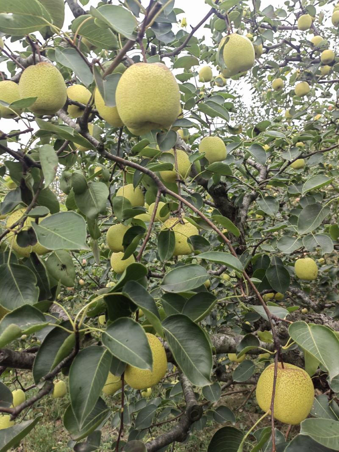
From the camera's viewpoint, is the green leaf located at (87, 380) closer in than the yellow-green pear located at (148, 97)? Return a boolean. -> True
How far from the camera would you say the surface at (24, 0) is, in cm? -> It's roughly 53 cm from the lens.
How far away does the surface at (47, 229) sit from the point where this was shot, in cm? -> Approximately 53 cm.
